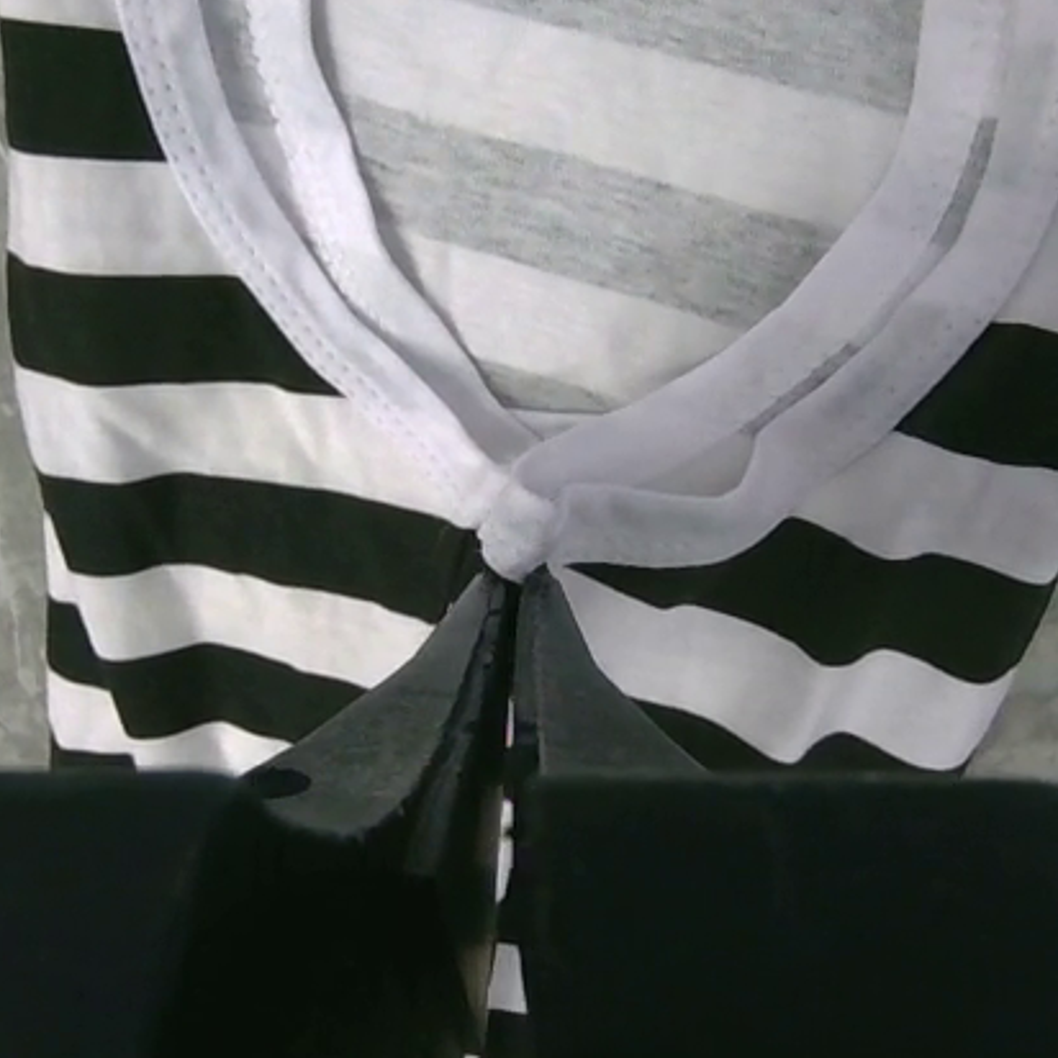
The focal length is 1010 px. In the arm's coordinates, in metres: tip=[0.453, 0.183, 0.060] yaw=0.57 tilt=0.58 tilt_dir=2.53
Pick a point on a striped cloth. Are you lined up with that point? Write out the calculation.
Striped cloth: at (625, 78)
Spot straight below the gripper: (566, 519)
Offset right in the image ≈ 0.007 m
Offset up in the image ≈ 0.073 m
Image right, in the arm's axes = (cos(yaw), sin(yaw)) = (cos(0.57), sin(0.57)) = (0.842, 0.540)
Image up, in the arm's axes = (-sin(yaw), cos(yaw)) = (-0.540, 0.842)
Move = offset right × image right + offset up × image up = 0.007 × (0.842, 0.540) + 0.073 × (-0.540, 0.842) = (-0.034, 0.065) m
New position = tip + move = (0.453, 0.183) + (-0.034, 0.065) = (0.419, 0.248) m
Distance to move = √((-0.034)² + 0.065²) = 0.073 m
Lined up (within 0.02 m)? 0.073 ≥ 0.02, so no
